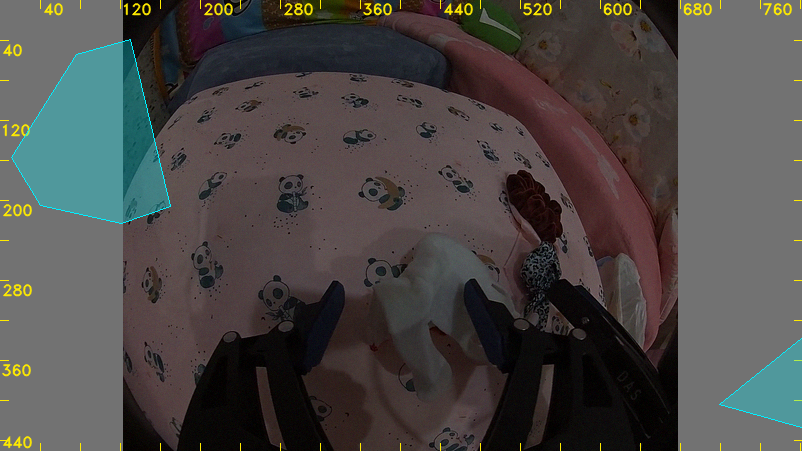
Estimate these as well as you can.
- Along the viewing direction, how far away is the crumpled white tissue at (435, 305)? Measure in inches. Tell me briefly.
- 4.0 inches from the camera.
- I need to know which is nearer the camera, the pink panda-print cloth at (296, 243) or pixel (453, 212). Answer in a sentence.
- The pink panda-print cloth at (296, 243) is closest.
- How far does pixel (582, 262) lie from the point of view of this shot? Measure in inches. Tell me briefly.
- Close to 8.2 inches.
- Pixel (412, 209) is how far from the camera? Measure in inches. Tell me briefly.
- Looks like 6.5 inches.
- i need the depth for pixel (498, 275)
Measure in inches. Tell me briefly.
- Approximately 6.3 inches.
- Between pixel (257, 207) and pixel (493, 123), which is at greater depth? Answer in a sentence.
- Pixel (493, 123) lies farther out.
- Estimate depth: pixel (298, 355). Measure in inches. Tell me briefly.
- About 2.3 inches from the camera.
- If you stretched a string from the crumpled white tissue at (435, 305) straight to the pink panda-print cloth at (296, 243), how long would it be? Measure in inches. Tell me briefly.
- Straight line: 3.7 inches.
